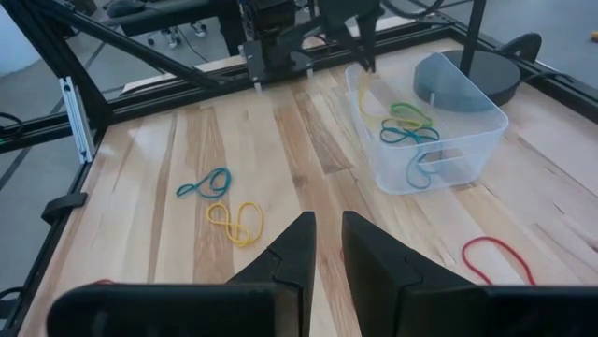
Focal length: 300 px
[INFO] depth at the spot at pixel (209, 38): 313 centimetres.
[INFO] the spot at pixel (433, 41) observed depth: 63 centimetres.
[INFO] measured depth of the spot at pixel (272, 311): 4 centimetres.
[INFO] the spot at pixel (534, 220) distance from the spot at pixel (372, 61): 26 centimetres.
